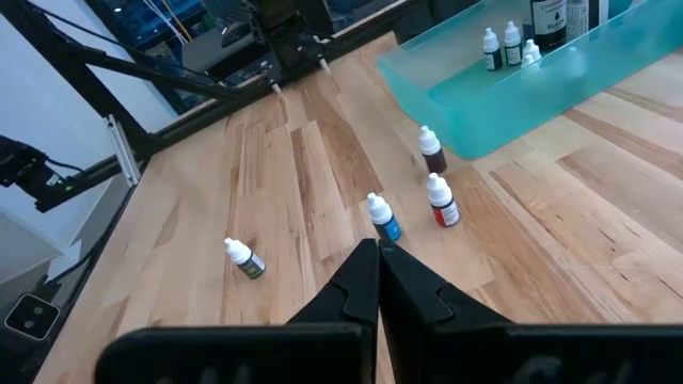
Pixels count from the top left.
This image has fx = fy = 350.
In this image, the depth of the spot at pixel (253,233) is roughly 383 millimetres.
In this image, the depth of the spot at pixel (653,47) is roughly 308 millimetres.
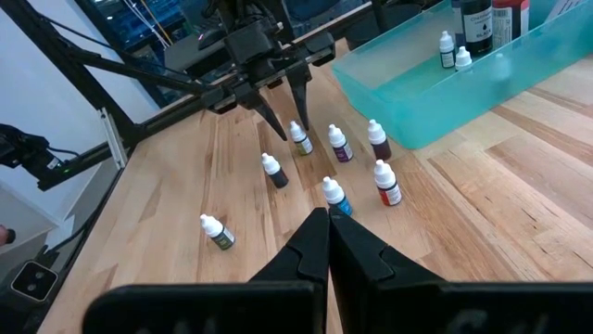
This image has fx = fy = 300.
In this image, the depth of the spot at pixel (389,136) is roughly 360 millimetres.
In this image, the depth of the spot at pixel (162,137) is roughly 707 millimetres.
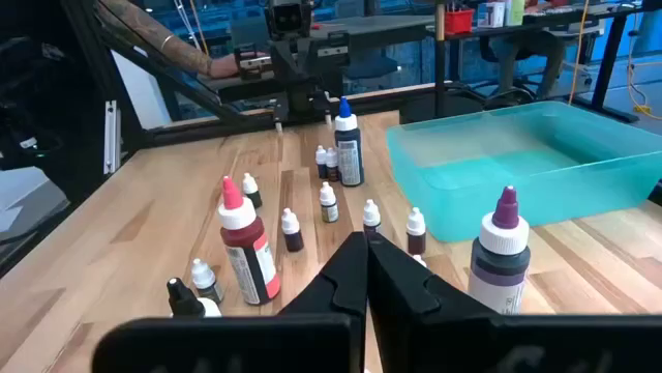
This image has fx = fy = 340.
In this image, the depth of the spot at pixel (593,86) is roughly 3237 millimetres.
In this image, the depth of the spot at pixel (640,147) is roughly 360 millimetres.
